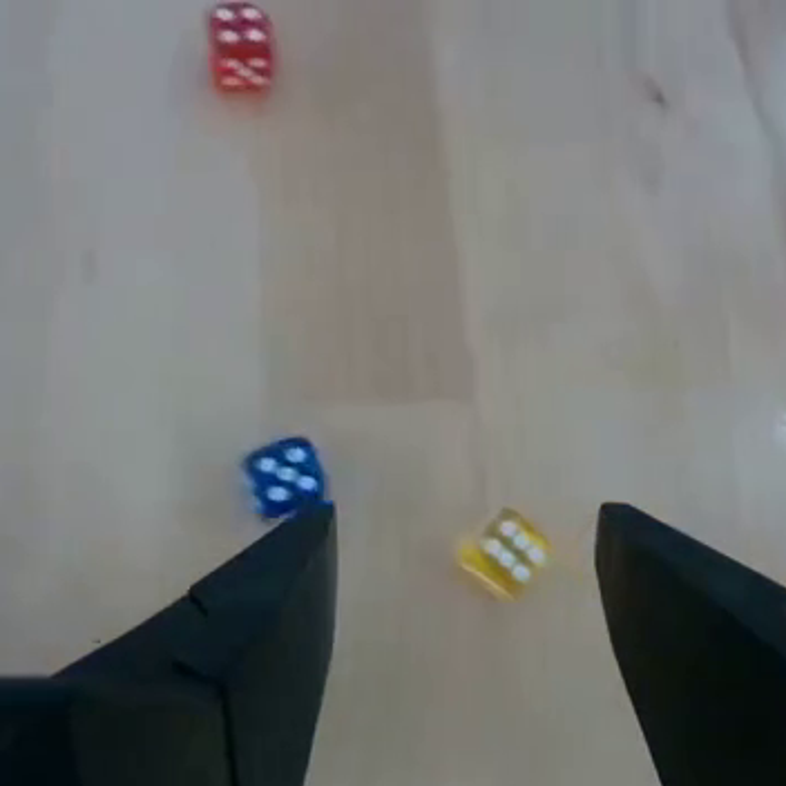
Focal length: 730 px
the small yellow die @ (503, 550) width, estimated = 16 millimeters
the small blue die @ (280, 474) z-depth = 144 millimeters
the small red die @ (242, 48) observed depth = 181 millimeters
lens-to-small yellow die @ (503, 550) distance = 154 millimeters
